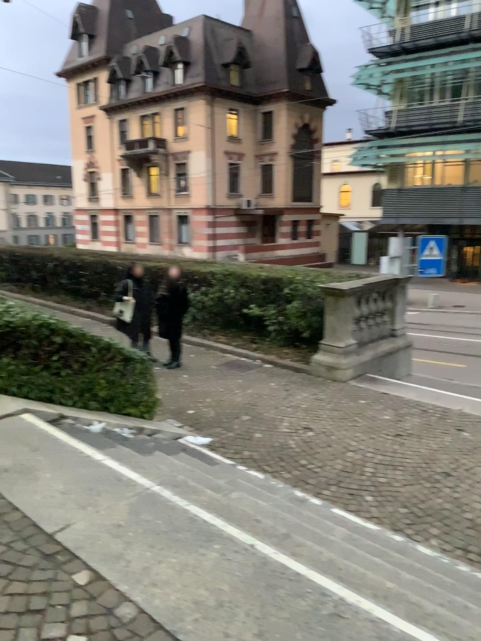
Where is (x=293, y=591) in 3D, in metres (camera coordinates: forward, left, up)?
(2.30, -0.23, -1.20)

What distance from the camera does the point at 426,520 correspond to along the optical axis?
14.1 ft

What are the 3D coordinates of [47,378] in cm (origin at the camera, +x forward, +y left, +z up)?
(499, 180, -61)

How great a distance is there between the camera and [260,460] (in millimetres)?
4938

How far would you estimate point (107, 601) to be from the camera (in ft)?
7.31

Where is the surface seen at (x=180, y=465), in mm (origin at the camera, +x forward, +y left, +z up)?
(3775, 419, -1080)

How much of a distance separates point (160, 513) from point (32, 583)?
0.73 metres

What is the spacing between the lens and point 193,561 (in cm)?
248

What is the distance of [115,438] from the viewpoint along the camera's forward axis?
4023mm

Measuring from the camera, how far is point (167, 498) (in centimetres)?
298

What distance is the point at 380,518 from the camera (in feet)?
13.8

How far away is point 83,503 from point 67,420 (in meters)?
1.40

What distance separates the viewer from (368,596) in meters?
2.34

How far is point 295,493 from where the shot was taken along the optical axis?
4.22m
